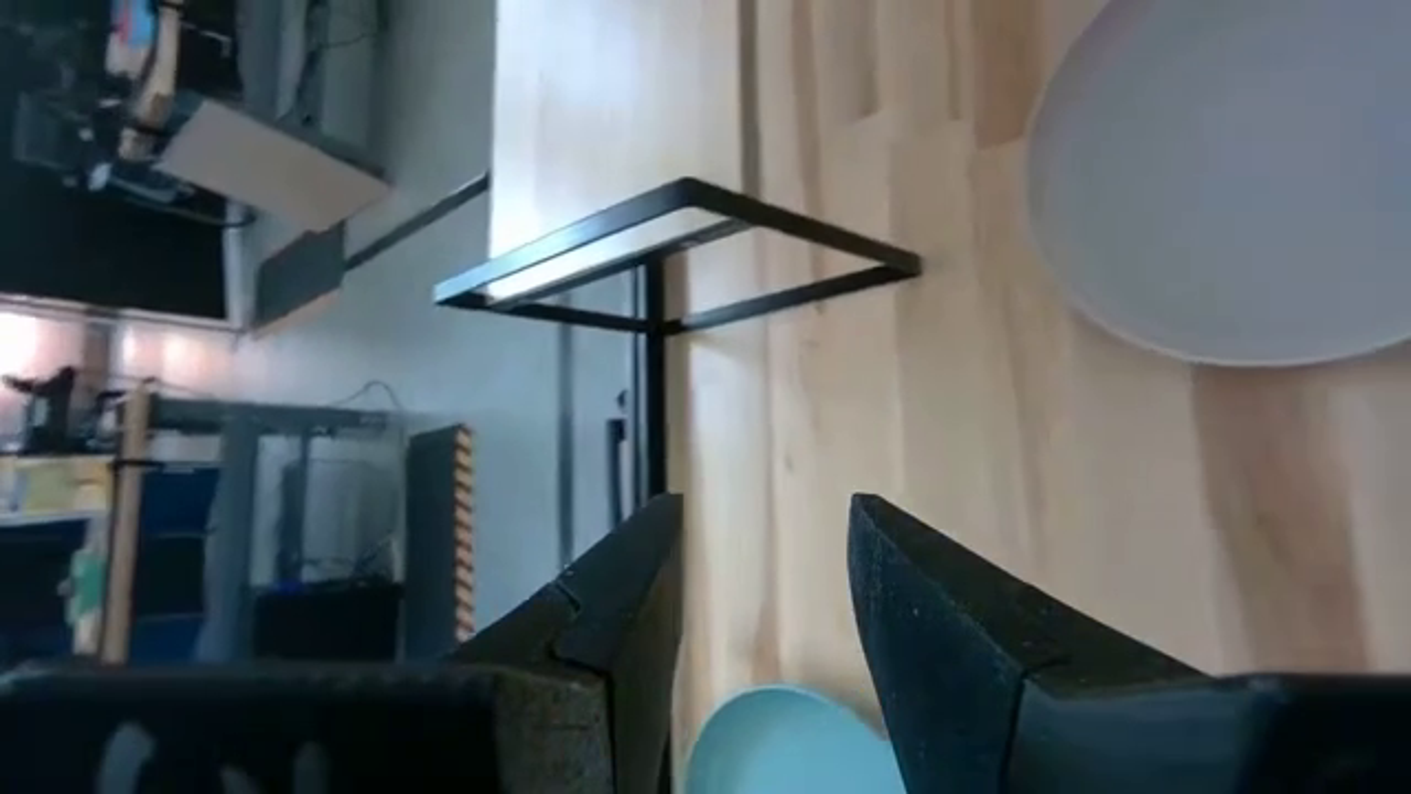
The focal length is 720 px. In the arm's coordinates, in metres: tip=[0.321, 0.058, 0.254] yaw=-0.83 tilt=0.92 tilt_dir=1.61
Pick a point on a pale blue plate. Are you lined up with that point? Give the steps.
Pale blue plate: at (785, 742)
Spot straight below the gripper: (1195, 532)
Error right in the image ≈ -0.220 m
Error up in the image ≈ -0.119 m
Image right, in the arm's axes = (cos(yaw), sin(yaw)) = (cos(-0.83), sin(-0.83)) = (0.675, -0.738)
Image up, in the arm's axes = (-sin(yaw), cos(yaw)) = (0.738, 0.675)
Move = error right × image right + error up × image up = -0.220 × (0.675, -0.738) + (-0.119) × (0.738, 0.675) = (-0.236, 0.082) m
Target = tip + move = (0.321, 0.058) + (-0.236, 0.082) = (0.085, 0.140) m
Length of the move = √((-0.236)² + 0.082²) = 0.250 m
Lined up (within 0.02 m)? 0.250 ≥ 0.02, so no
